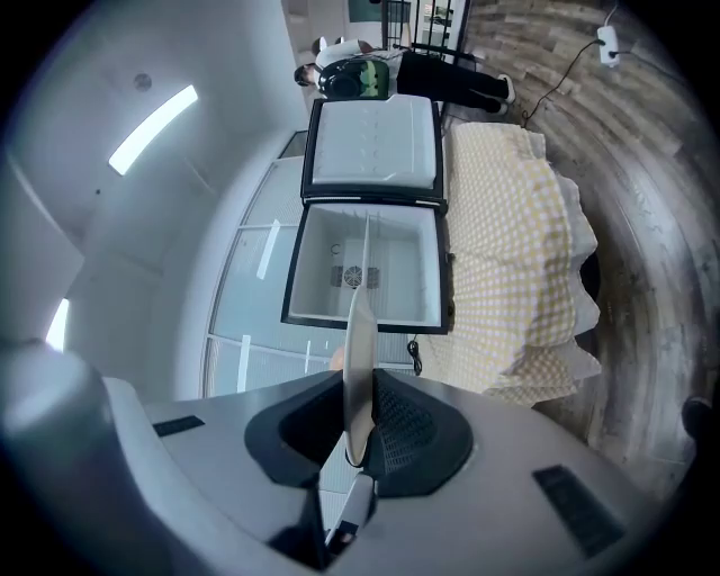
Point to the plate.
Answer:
[361,327]

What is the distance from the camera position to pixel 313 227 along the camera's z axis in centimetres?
56.6

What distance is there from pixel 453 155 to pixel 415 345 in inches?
30.67

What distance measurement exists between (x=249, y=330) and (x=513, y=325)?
155.6cm

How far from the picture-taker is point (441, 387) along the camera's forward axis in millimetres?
72

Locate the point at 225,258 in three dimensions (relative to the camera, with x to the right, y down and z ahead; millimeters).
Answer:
(-1332, -293, 1413)

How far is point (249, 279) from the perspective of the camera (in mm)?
1358

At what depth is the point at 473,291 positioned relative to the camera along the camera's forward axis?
0.36 meters

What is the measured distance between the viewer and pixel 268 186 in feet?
5.61

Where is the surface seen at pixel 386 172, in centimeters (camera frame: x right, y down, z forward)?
(7.9, -35.5, 46.4)

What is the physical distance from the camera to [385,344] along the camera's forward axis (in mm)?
1150

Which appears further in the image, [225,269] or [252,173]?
[252,173]

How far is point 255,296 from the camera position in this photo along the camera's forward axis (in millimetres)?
1306

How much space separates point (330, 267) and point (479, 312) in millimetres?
563

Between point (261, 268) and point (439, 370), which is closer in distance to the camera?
point (439, 370)

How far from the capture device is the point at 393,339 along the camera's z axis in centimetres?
115.9

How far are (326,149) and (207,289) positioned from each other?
1.70 meters

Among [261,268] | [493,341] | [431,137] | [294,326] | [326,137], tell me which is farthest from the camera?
[261,268]
